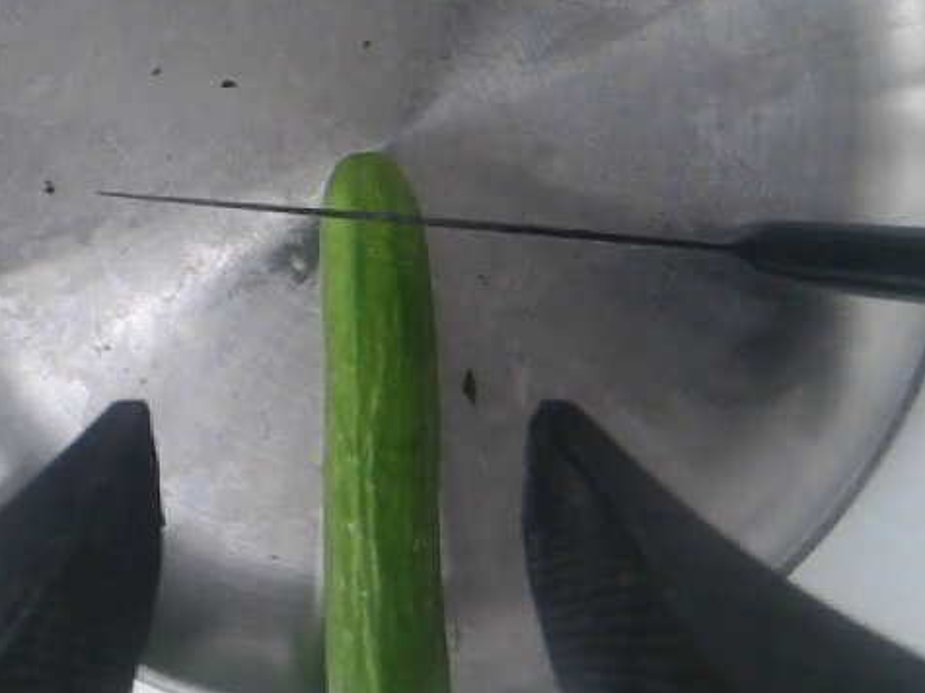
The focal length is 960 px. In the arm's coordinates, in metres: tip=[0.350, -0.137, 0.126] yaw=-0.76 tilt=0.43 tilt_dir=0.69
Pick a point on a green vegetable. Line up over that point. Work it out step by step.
Green vegetable: pixel (384, 588)
Where the gripper would land: (318, 394)
Gap right in the image ~ 0.013 m
Gap up in the image ~ -0.035 m
Image right, in the arm's axes = (cos(yaw), sin(yaw)) = (cos(-0.76), sin(-0.76)) = (0.725, -0.689)
Image up, in the arm's axes = (-sin(yaw), cos(yaw)) = (0.689, 0.725)
Move = gap right * image right + gap up * image up = 0.013 * (0.725, -0.689) + (-0.035) * (0.689, 0.725) = (-0.015, -0.034) m
New position = tip + move = (0.350, -0.137) + (-0.015, -0.034) = (0.335, -0.171) m
Length of the move = sqrt((-0.015)**2 + (-0.034)**2) = 0.037 m
Lined up already (within 0.02 m)? 0.037 >= 0.02, so no
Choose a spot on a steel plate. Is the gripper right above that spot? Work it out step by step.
Steel plate: pixel (639, 14)
Where the gripper would land: (318, 394)
Gap right in the image ~ 0.078 m
Gap up in the image ~ 0.088 m
Image right, in the arm's axes = (cos(yaw), sin(yaw)) = (cos(-0.76), sin(-0.76)) = (0.725, -0.689)
Image up, in the arm's axes = (-sin(yaw), cos(yaw)) = (0.689, 0.725)
Move = gap right * image right + gap up * image up = 0.078 * (0.725, -0.689) + 0.088 * (0.689, 0.725) = (0.117, 0.010) m
New position = tip + move = (0.350, -0.137) + (0.117, 0.010) = (0.467, -0.127) m
Length of the move = sqrt(0.117**2 + 0.010**2) = 0.117 m
Lined up (within 0.02 m)? 0.117 >= 0.02, so no
